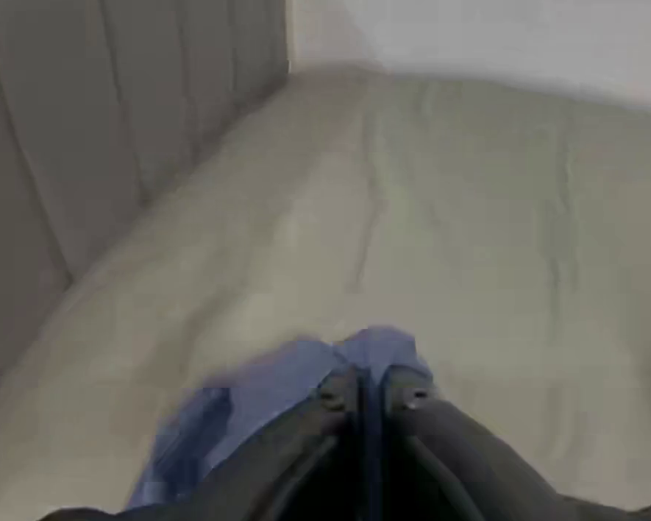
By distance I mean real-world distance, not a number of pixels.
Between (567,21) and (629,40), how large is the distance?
0.179 m

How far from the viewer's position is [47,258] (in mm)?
417

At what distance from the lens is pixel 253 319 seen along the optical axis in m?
0.436

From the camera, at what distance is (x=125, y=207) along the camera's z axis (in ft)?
1.762

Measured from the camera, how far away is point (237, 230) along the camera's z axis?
0.547 metres

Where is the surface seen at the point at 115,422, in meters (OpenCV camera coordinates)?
(-0.199, 0.156, 0.351)

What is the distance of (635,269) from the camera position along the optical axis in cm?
43.5

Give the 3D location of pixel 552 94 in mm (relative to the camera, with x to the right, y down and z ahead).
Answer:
(573, -411, 894)

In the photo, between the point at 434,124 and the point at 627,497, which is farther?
the point at 434,124

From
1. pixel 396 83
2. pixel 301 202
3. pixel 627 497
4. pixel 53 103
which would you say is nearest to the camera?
pixel 627 497

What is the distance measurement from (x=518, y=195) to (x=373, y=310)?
0.306 metres

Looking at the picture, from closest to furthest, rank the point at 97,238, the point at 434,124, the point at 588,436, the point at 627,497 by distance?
the point at 627,497, the point at 588,436, the point at 97,238, the point at 434,124

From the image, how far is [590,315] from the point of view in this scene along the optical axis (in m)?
0.395

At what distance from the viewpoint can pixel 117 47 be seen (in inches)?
17.21

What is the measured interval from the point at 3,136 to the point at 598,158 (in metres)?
0.882

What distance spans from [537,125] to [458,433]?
33.10 inches

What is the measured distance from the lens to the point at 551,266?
455 millimetres

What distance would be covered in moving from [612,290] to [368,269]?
0.295 metres

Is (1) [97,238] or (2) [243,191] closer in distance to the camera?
(1) [97,238]

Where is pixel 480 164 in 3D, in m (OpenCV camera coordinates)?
(0.254, -0.154, 0.638)

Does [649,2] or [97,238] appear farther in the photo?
[649,2]

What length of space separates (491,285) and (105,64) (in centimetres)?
52.7

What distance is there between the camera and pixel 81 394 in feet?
1.217
